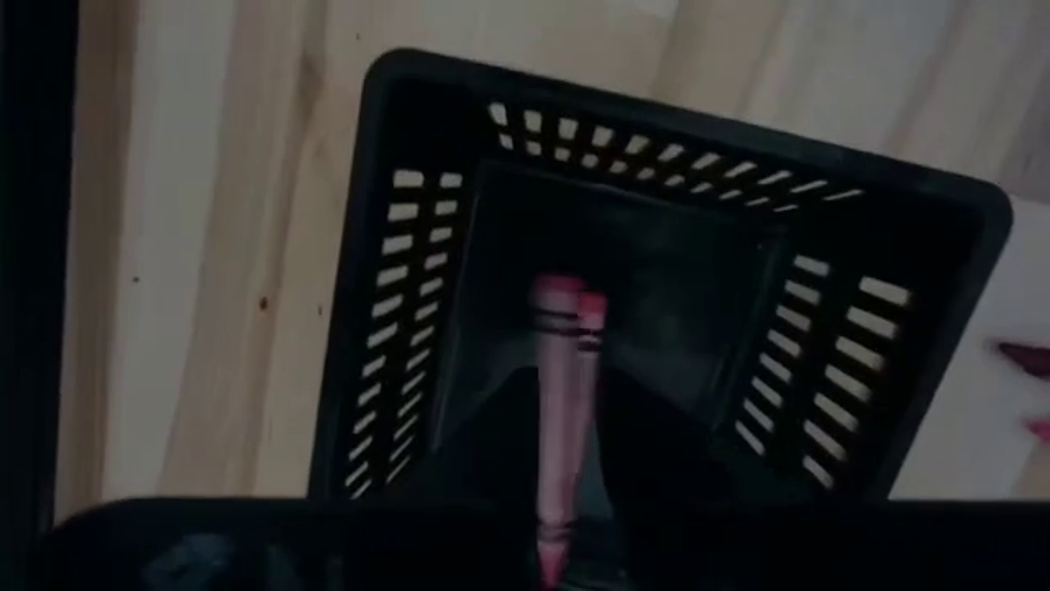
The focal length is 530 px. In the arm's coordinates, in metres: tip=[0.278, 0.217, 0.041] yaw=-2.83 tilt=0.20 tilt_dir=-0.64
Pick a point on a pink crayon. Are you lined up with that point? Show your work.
Pink crayon: at (560, 288)
Going straight down, the gripper lands at: (582, 350)
Error right in the image ≈ -0.006 m
Error up in the image ≈ 0.015 m
Image right, in the arm's axes = (cos(yaw), sin(yaw)) = (cos(-2.83), sin(-2.83)) = (-0.952, -0.307)
Image up, in the arm's axes = (-sin(yaw), cos(yaw)) = (0.307, -0.952)
Move = error right × image right + error up × image up = -0.006 × (-0.952, -0.307) + 0.015 × (0.307, -0.952) = (0.010, -0.012) m
Target = tip + move = (0.278, 0.217) + (0.010, -0.012) = (0.288, 0.205) m
Distance to move = √(0.010² + (-0.012)²) = 0.016 m
Lined up (within 0.02 m)? 0.016 < 0.02, so yes
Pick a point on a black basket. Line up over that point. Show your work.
Black basket: at (785, 253)
Going straight down, the gripper lands at: (582, 350)
Error right in the image ≈ 0.053 m
Error up in the image ≈ 0.026 m
Image right, in the arm's axes = (cos(yaw), sin(yaw)) = (cos(-2.83), sin(-2.83)) = (-0.952, -0.307)
Image up, in the arm's axes = (-sin(yaw), cos(yaw)) = (0.307, -0.952)
Move = error right × image right + error up × image up = 0.053 × (-0.952, -0.307) + 0.026 × (0.307, -0.952) = (-0.042, -0.041) m
Target = tip + move = (0.278, 0.217) + (-0.042, -0.041) = (0.236, 0.176) m
Distance to move = √((-0.042)² + (-0.041)²) = 0.059 m
Already lined up (within 0.02 m)? 0.059 ≥ 0.02, so no
